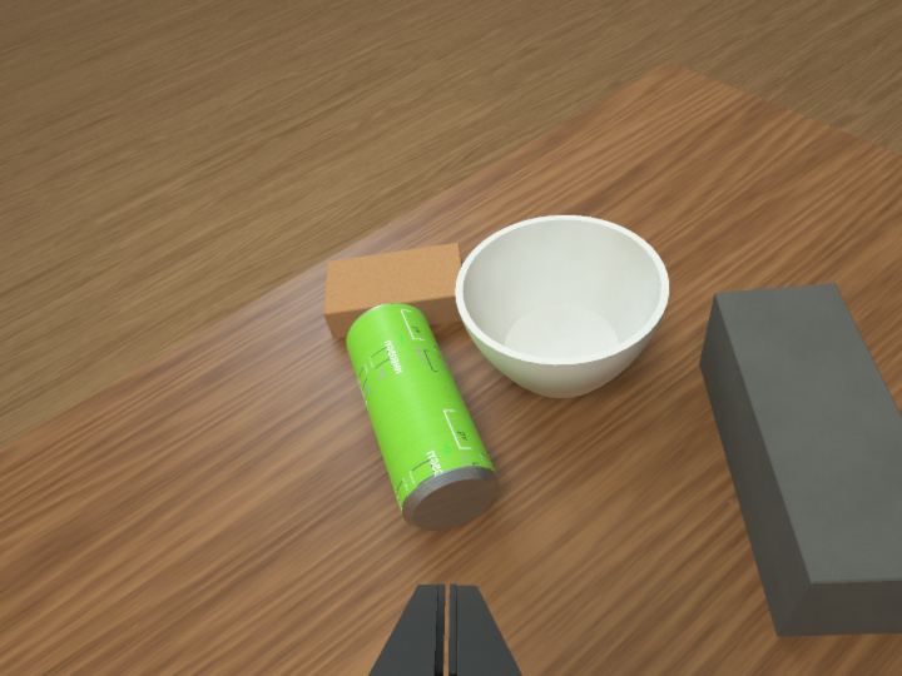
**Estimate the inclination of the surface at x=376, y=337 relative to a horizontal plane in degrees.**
Approximately 18°

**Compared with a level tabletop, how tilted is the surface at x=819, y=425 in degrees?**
Approximately 0°

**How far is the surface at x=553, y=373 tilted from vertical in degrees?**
Approximately 11°

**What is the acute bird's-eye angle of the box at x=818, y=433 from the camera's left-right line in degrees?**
Approximately 89°

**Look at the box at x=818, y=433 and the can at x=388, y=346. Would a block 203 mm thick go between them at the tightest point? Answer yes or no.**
No

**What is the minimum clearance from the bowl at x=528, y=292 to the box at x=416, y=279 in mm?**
Approximately 17 mm

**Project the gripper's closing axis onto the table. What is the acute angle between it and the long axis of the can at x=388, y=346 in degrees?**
Approximately 70°

